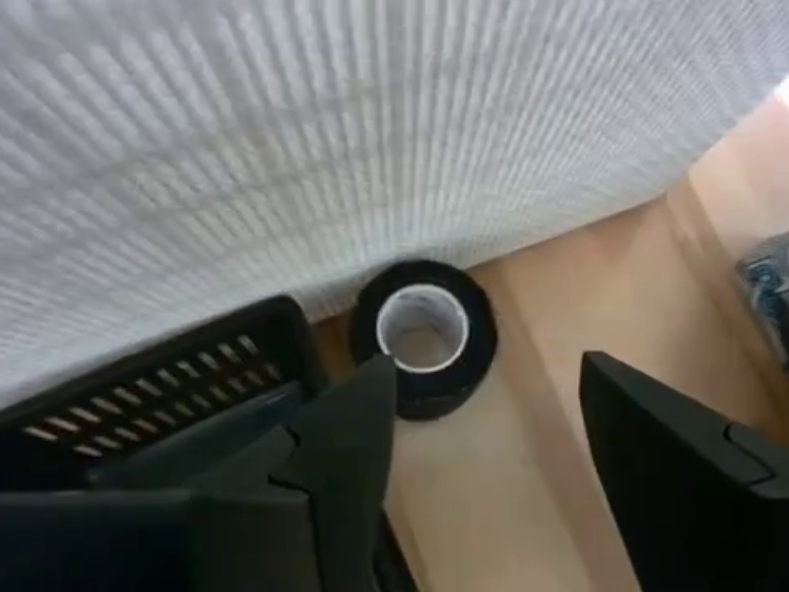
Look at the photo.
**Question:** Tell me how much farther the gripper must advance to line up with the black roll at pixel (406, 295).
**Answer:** Roughly 80 mm ahead of the tips.

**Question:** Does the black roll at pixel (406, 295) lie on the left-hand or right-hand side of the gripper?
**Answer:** Left, that's it.

